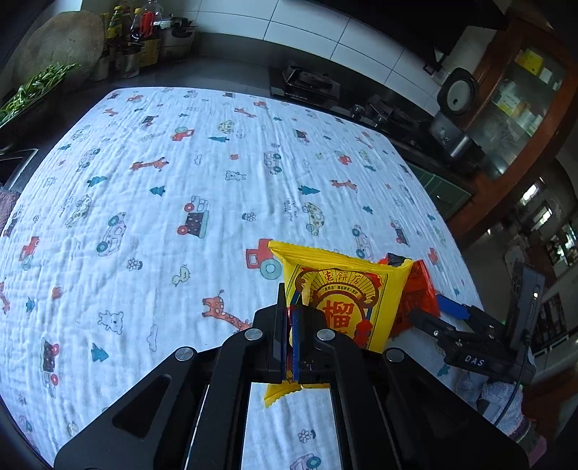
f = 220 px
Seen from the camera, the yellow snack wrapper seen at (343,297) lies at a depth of 114 mm.
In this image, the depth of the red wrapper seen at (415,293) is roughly 233 mm.
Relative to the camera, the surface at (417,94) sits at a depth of 937 mm.
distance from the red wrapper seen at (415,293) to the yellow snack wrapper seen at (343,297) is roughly 176 mm
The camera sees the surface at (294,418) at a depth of 132 mm.
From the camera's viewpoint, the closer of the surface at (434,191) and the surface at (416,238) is the surface at (416,238).
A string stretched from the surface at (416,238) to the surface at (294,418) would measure 313 mm.
